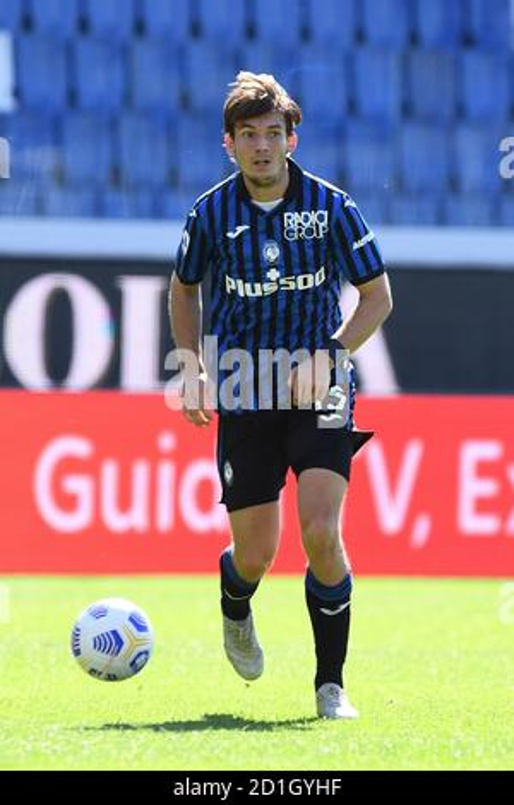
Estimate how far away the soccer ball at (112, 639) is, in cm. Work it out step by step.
Opposite edges: (112, 597), (112, 682)
True size ~ 27.1 cm
Apparent size = 682 - 597 = 85 px
Focal length ~ 1850 px
Depth = focal length * true size / apparent size = 1850 * 27.1 / 85 = 589.8 cm
